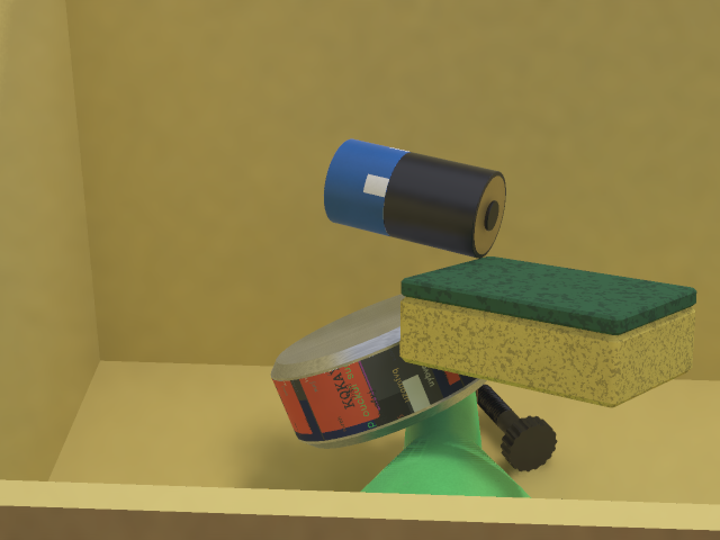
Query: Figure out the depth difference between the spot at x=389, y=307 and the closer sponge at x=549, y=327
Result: Around 107 millimetres
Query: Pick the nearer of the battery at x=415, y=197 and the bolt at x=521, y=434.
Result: The battery
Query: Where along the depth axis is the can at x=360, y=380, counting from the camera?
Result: Around 479 millimetres
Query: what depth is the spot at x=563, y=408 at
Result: Around 626 millimetres
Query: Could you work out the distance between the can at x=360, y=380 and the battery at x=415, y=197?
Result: Around 69 millimetres
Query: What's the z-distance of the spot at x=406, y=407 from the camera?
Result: Around 479 millimetres
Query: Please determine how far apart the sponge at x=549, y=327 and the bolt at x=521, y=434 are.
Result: Around 156 millimetres
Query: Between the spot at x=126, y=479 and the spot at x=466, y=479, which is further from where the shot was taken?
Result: The spot at x=126, y=479
